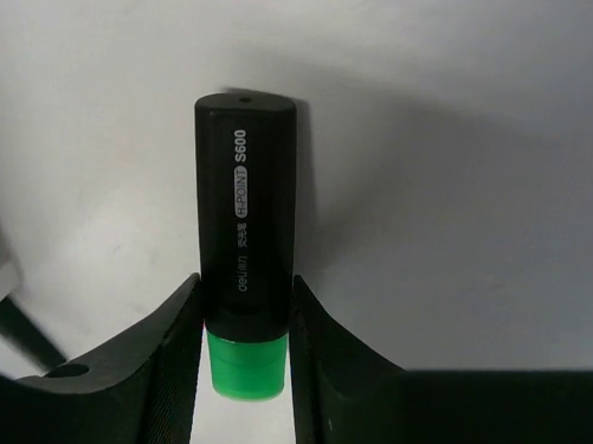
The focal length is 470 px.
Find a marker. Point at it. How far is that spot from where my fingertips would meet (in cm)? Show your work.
Where the fingertips would meet: at (248, 283), depth ≈ 14.9 cm
Marker: at (245, 129), depth ≈ 10.7 cm
Forward = object depth - fingertip depth = 10.7 - 14.9 = -4.2 cm
Right of the fingertips ≈ 0.1 cm
Down from the fingertips ≈ -4.0 cm
Straight-line distance = sqrt(forward^2 + right^2 + down^2) = sqrt((-4.2)^2 + 0.1^2 + (-4.0)^2) = 5.8 cm
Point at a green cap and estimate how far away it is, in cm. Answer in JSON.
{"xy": [247, 370], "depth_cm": 14.4}
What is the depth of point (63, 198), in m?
0.184
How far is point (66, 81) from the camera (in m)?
0.141
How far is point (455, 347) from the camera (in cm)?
14.4
